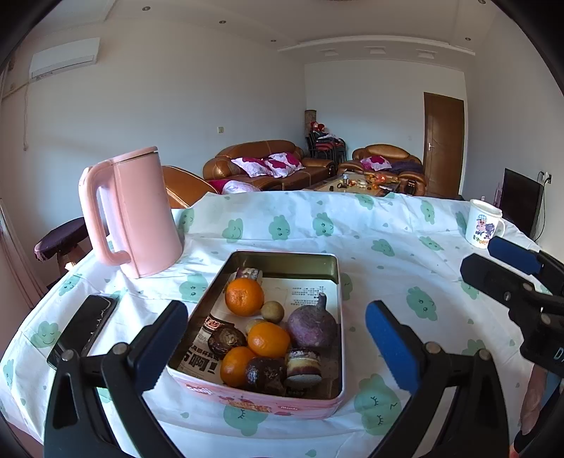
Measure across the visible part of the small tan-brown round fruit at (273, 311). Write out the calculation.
Real size ≈ 2.6 cm
Edges: (262, 306), (283, 316)
Size in pixels = √((283 - 262)² + (316 - 306)²) = 23 px
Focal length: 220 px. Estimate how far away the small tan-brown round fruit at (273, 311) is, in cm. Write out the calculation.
Depth = focal length · real size / size in pixels = 220 · 2.6 / 23 = 24.9 cm
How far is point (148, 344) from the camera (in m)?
0.064
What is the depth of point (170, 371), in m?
0.138
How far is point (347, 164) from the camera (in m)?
3.369
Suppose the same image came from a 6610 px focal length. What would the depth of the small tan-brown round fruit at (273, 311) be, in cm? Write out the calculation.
Depth = focal length · real size / size in pixels = 6610 · 2.6 / 23 = 747.2 cm
